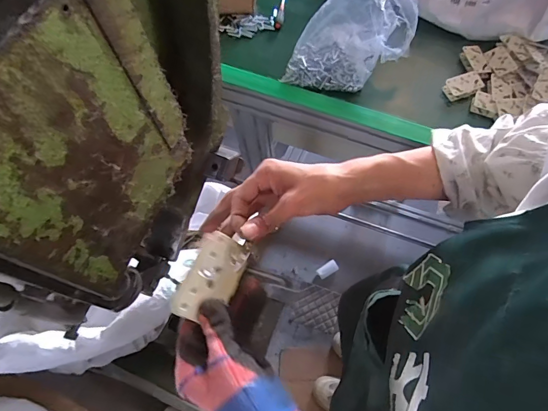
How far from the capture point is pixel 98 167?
6.46 inches

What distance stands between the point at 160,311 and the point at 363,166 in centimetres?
28.1

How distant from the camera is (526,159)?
1.019 feet

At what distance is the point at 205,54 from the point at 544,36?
0.853m

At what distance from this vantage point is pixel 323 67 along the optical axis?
0.751 metres

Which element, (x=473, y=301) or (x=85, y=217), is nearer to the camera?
(x=85, y=217)

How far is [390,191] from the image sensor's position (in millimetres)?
383

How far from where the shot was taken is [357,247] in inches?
52.82

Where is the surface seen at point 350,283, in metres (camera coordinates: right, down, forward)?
(0.297, 0.295, 1.384)

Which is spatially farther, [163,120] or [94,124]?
[163,120]

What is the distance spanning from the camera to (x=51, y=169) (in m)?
0.142

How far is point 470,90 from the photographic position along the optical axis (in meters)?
0.708

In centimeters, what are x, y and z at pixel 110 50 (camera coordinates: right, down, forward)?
(-6.0, -5.8, 15.0)

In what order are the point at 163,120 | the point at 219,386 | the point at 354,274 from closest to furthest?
the point at 163,120 → the point at 219,386 → the point at 354,274

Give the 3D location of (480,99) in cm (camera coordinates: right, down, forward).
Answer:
(41.8, -21.3, 69.5)

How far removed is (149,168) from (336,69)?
629mm

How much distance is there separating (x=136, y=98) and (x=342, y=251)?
1.246 metres

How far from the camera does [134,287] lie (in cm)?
23.8

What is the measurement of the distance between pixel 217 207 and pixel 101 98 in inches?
9.83

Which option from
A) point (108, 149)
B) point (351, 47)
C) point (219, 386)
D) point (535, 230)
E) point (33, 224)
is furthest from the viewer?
point (351, 47)

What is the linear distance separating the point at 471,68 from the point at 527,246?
0.681 metres

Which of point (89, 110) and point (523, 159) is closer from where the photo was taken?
point (89, 110)

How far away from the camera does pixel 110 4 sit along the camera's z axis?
14.3 centimetres
